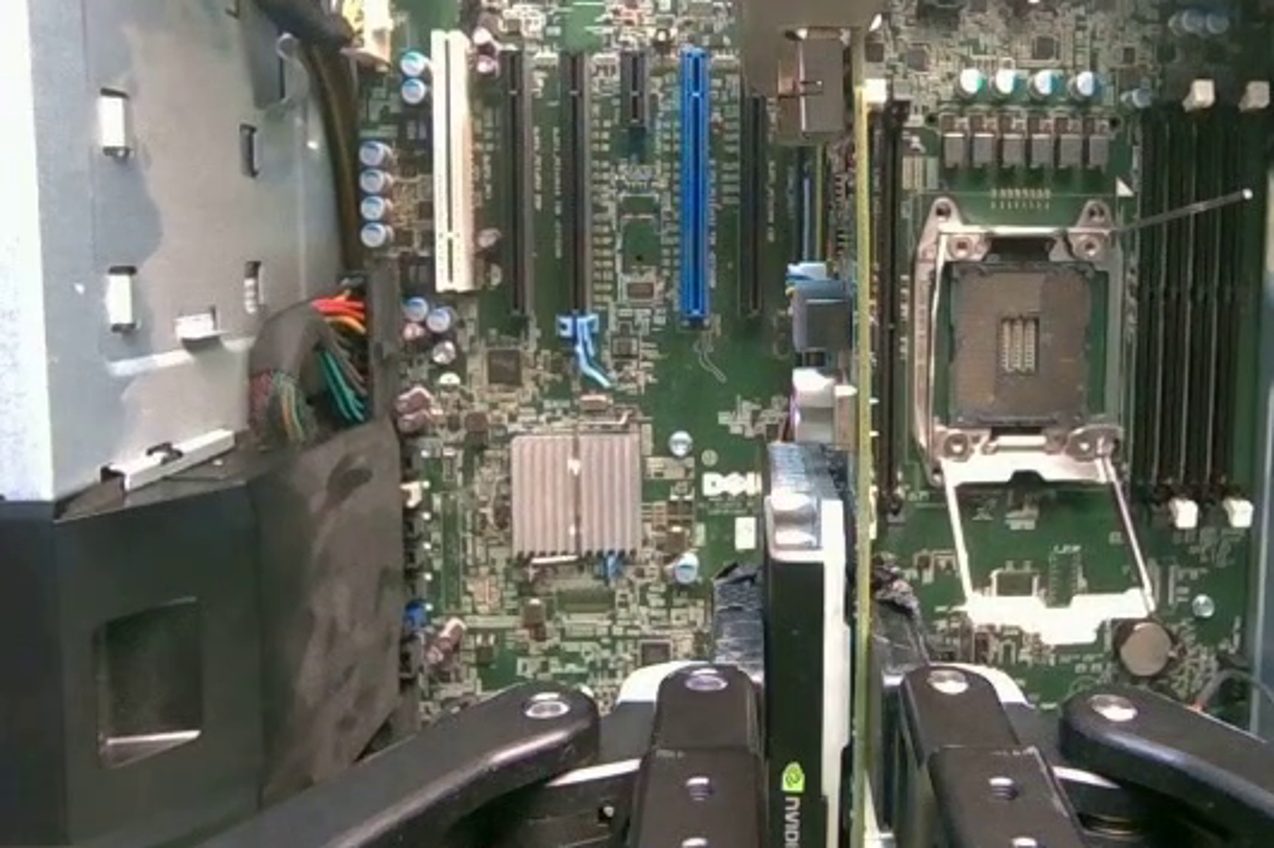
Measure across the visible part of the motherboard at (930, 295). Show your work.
Physical span ≈ 30.5 cm
Opposite edges: (405, 324), (1259, 278)
Apparent span = √((1259 − 405)² + (324 − 278)²) = 855 px
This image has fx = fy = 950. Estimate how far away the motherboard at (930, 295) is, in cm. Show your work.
Distance from the camera = focal length × physical span / apparent span = 950 × 30.5 / 855 = 33.9 cm
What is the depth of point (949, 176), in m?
0.334
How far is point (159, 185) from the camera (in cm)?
22.0
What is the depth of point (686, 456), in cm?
33.6
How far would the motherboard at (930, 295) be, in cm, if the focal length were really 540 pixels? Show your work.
Distance from the camera = focal length × physical span / apparent span = 540 × 30.5 / 855 = 19.3 cm
